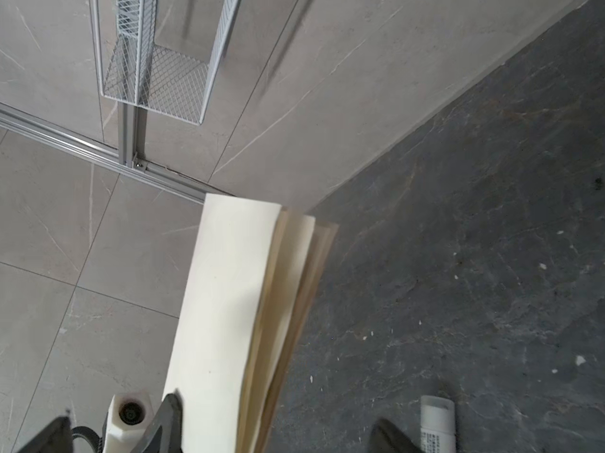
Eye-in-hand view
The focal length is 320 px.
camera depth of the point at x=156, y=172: 718 millimeters
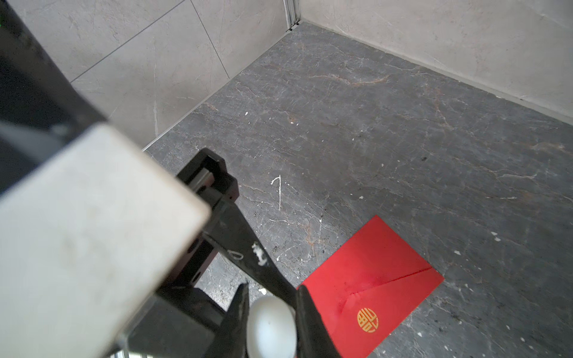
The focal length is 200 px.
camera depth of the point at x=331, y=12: 557 millimeters
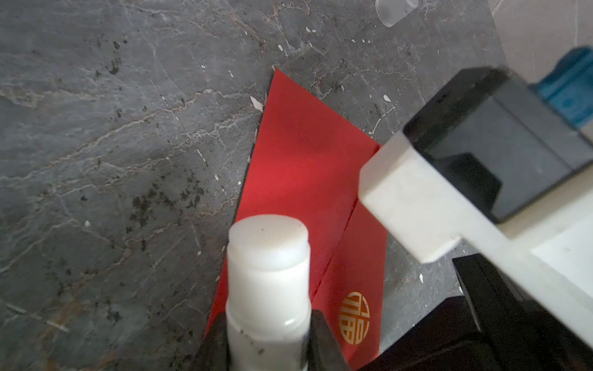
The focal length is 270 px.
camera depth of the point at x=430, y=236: 77 millimeters
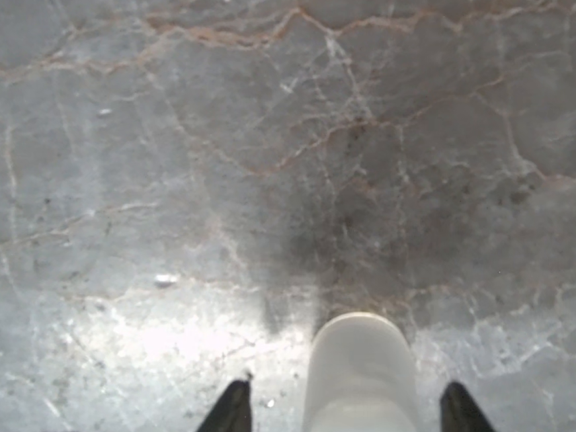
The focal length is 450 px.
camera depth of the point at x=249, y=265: 110 millimeters
